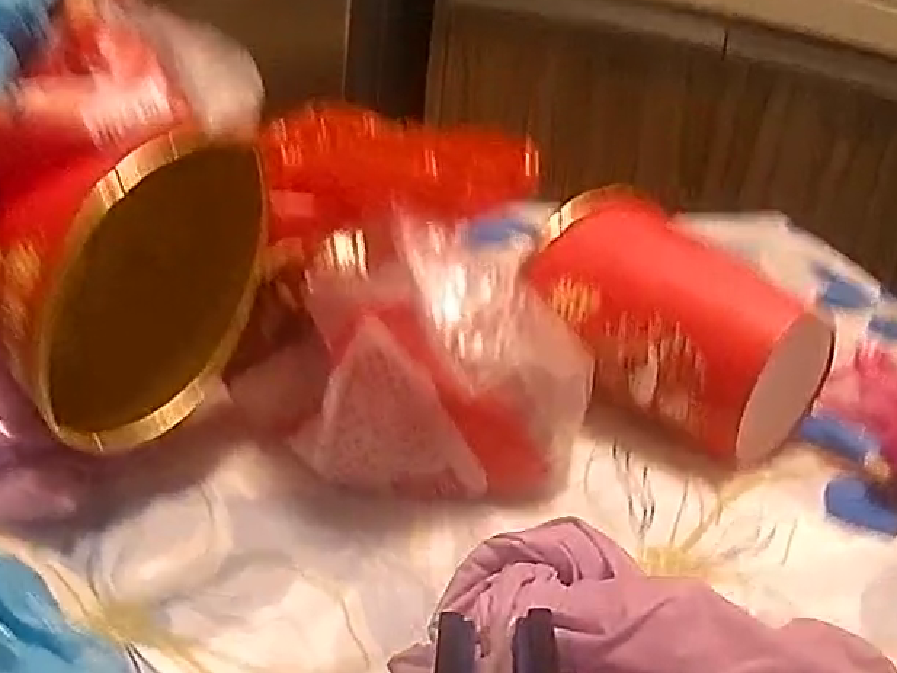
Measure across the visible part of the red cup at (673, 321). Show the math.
True size ≈ 5.9 cm
Edge pixels: (619, 408), (720, 248)
Size in pixels = √((720 - 619)² + (408 - 248)²) = 189 px
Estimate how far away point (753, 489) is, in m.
0.265
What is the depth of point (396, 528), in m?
0.232
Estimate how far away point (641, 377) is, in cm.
26.1
